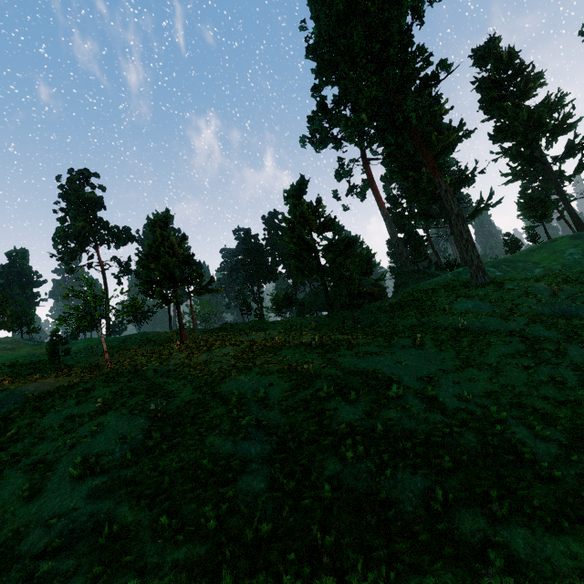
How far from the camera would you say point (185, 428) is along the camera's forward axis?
1128cm

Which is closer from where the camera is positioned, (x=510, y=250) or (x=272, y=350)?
(x=272, y=350)

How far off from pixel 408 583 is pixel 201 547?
4372 millimetres

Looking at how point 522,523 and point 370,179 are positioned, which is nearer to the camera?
point 522,523

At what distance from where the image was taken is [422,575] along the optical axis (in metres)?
5.57

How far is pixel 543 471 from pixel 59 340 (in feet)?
103

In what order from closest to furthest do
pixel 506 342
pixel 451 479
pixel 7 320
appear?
pixel 451 479
pixel 506 342
pixel 7 320

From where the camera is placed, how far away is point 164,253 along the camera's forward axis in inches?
1081

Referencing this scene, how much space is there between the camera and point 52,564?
6695 millimetres

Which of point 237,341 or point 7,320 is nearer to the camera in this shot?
point 237,341

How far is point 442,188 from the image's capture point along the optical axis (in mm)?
30828

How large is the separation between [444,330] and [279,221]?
186 ft

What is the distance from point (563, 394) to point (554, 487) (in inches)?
291

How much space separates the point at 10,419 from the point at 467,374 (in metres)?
22.7

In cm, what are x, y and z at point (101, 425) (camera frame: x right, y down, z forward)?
(-761, 535, 1168)

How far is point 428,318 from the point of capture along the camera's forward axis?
22250 millimetres

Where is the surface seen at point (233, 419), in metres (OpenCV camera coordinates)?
(-2.25, 4.86, 11.16)

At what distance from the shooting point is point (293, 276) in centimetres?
6906

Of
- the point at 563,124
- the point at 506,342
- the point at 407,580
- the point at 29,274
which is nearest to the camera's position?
the point at 407,580

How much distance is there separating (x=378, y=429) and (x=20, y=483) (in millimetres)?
12145

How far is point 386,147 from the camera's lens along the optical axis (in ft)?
193

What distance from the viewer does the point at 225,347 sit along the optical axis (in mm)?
20328

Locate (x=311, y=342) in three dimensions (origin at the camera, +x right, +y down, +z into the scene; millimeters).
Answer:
(1285, 3317, 19125)
